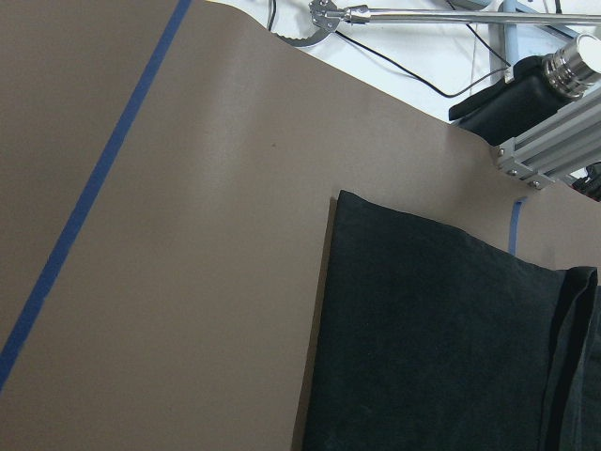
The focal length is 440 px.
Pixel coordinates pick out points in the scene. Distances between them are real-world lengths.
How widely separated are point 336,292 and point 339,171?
118mm

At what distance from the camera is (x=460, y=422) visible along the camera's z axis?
1.230ft

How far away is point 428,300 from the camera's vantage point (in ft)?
1.325

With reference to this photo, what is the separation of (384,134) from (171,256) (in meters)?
0.248

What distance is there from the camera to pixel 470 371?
399 mm

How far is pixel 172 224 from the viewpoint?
1.115ft

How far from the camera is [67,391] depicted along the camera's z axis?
0.282 metres

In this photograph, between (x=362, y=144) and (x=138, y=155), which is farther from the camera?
(x=362, y=144)

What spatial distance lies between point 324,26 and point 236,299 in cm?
40.9

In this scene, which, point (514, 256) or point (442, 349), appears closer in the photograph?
point (442, 349)

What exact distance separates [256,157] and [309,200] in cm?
6.0

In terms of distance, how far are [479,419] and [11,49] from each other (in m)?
0.490

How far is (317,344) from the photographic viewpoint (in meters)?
0.355

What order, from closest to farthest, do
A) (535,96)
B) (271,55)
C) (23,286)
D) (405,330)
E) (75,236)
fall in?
1. (23,286)
2. (75,236)
3. (405,330)
4. (271,55)
5. (535,96)

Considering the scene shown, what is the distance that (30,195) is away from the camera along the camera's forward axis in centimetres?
30.8

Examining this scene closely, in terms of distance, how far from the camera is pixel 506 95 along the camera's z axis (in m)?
0.474

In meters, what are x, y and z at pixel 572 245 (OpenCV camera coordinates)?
(0.317, 0.021, 0.509)

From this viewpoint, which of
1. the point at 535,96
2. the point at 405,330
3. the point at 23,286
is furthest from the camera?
the point at 535,96

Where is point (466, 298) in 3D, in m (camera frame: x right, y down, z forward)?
(0.159, 0.068, 0.422)

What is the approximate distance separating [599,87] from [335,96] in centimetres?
26.0

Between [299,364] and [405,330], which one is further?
[405,330]

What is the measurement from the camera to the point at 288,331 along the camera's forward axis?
0.350 metres

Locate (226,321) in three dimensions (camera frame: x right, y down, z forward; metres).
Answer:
(-0.057, 0.071, 0.333)
